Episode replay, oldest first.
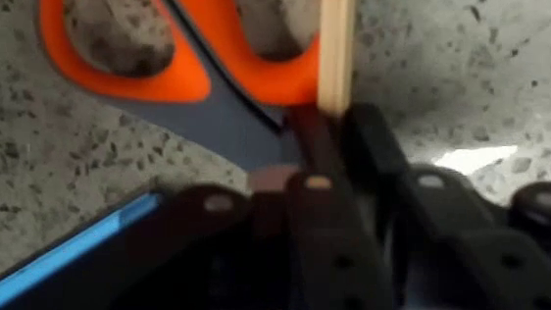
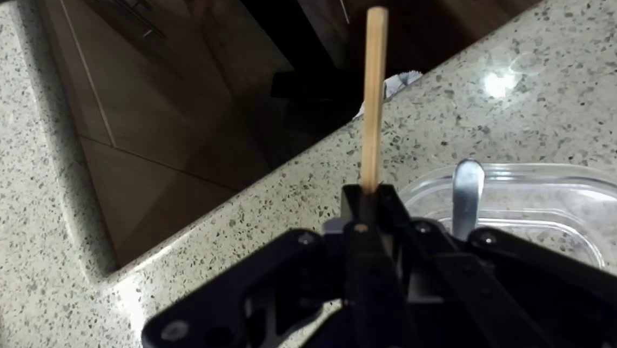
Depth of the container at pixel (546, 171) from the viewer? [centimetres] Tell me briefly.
Estimated at 23.8 centimetres.
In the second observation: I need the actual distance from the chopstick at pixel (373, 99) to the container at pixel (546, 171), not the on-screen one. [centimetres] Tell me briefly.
Best guess: 14.7 centimetres.
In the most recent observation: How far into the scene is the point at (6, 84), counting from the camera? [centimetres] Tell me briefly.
It's about 41.4 centimetres away.
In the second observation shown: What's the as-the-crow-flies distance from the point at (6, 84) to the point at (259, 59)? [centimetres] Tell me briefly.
91.6 centimetres
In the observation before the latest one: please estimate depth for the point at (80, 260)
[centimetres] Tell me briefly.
I'd say 10.7 centimetres.
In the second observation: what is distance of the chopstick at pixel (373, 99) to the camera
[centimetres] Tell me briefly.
Estimated at 15.3 centimetres.
